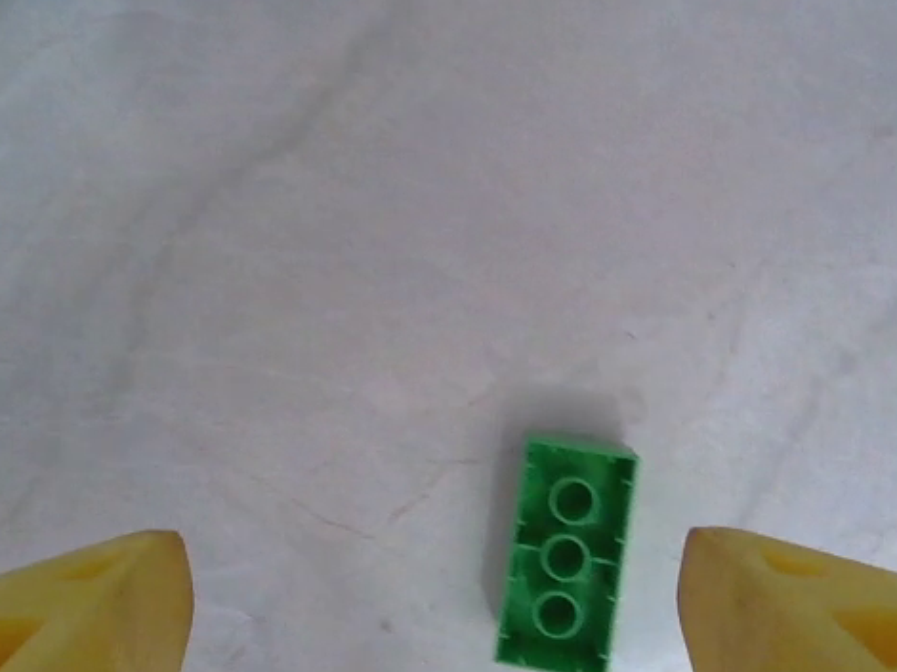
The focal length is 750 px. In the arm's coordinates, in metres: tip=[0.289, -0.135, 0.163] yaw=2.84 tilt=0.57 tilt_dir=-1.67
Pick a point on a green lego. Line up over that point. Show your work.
Green lego: at (575, 495)
Spot straight below the gripper: (489, 448)
Error right in the picture ≈ 0.025 m
Error up in the picture ≈ -0.011 m
Picture right, in the arm's axes = (cos(yaw), sin(yaw)) = (cos(2.84), sin(2.84)) = (-0.955, 0.297)
Picture up, in the arm's axes = (-sin(yaw), cos(yaw)) = (-0.297, -0.955)
Move = error right * picture right + error up * picture up = 0.025 * (-0.955, 0.297) + (-0.011) * (-0.297, -0.955) = (-0.021, 0.018) m
Target = tip + move = (0.289, -0.135) + (-0.021, 0.018) = (0.268, -0.117) m
Distance to move = sqrt((-0.021)^2 + 0.018^2) = 0.028 m
Lined up to begin with (within 0.02 m)? 0.028 >= 0.02, so no
